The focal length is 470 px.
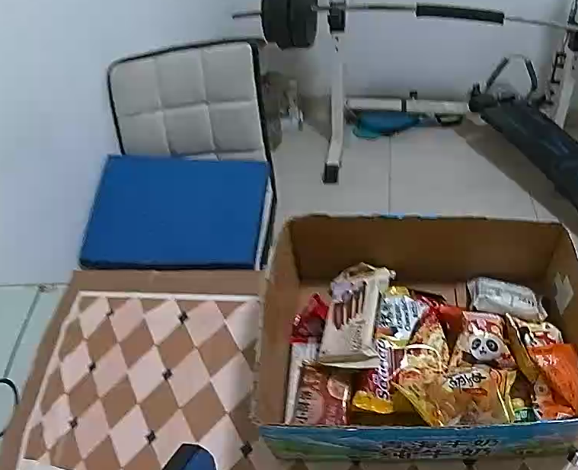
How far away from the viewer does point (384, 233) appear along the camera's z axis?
513 mm

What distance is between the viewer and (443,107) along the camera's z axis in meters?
2.221

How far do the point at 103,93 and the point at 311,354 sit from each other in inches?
34.94

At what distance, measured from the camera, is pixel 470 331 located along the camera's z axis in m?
0.448

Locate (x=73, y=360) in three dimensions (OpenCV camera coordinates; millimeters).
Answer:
(-293, 150, 558)

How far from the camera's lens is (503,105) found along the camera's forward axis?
6.662 ft

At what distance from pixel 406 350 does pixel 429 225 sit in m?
0.140

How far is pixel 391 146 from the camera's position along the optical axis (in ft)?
6.942

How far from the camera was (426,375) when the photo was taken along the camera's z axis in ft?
1.441

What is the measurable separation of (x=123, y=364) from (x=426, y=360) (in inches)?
14.37

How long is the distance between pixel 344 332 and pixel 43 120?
2.468 feet

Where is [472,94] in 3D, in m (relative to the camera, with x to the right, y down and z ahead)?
(0.903, -0.754, 2.207)

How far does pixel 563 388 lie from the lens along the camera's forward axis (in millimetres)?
363

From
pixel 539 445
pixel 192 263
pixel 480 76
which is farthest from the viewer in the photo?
pixel 480 76

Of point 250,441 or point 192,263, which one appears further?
point 192,263

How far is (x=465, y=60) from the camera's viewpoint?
2169mm

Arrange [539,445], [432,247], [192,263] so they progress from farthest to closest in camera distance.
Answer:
[192,263] > [432,247] > [539,445]

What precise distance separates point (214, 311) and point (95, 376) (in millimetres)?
177

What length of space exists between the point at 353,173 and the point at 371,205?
22.4cm

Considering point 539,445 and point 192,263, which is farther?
point 192,263

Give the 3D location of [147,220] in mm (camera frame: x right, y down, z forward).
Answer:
(-323, -40, 1027)

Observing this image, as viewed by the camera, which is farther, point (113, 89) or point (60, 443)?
point (113, 89)

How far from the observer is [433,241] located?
1.686ft
